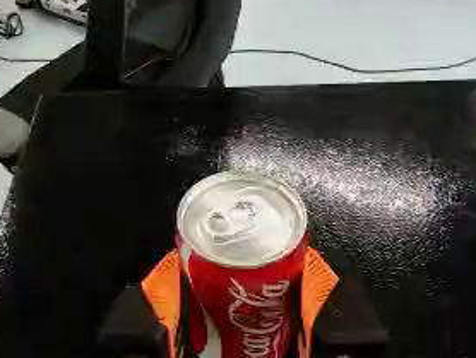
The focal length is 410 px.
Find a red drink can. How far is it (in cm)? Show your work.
Position in the image: (242, 223)
Endpoints: (185, 275), (300, 275)
Apparent span = 300 - 185 = 115 px
True span: about 4.9 cm
Distance = focal length * true span / apparent span = 410 * 4.9 / 115 = 17.5 cm
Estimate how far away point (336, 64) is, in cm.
187.5
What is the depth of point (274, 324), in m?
0.193
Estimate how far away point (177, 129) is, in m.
0.363
